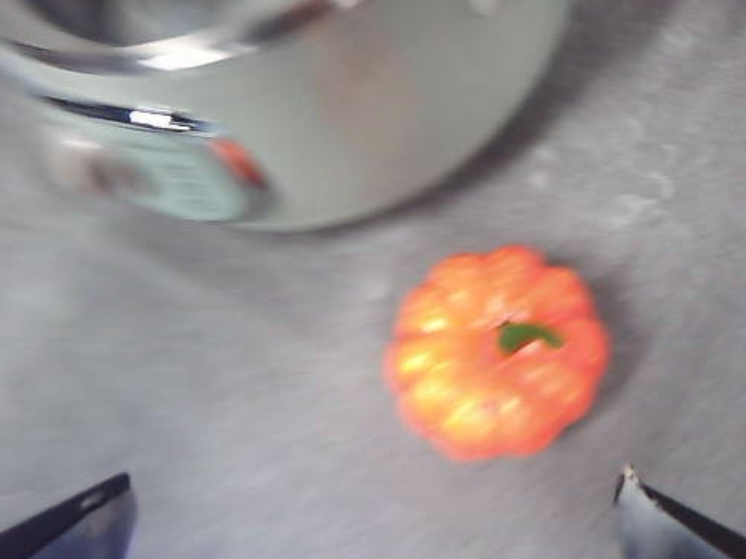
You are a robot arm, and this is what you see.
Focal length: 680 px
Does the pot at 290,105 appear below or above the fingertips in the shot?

above

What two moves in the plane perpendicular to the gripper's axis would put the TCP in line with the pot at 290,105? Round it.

left: 0.03 m, then up: 0.07 m

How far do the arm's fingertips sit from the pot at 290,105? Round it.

~0.14 m

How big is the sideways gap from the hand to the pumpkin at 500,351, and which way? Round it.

right: 0.04 m

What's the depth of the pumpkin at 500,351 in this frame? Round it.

~0.24 m

